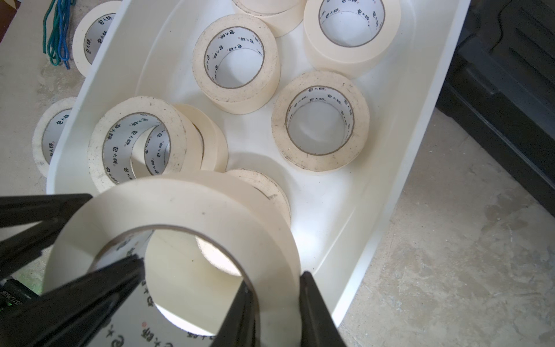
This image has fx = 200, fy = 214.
> Mirror the photo across its vertical centre line. From the art tape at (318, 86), which way is the top cream-beige masking tape roll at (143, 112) now, left or right?
Right
> To pass between the top cream-beige masking tape roll and the art tape without going around either, which side of the art tape should the fingers skim past, left or right?
Left
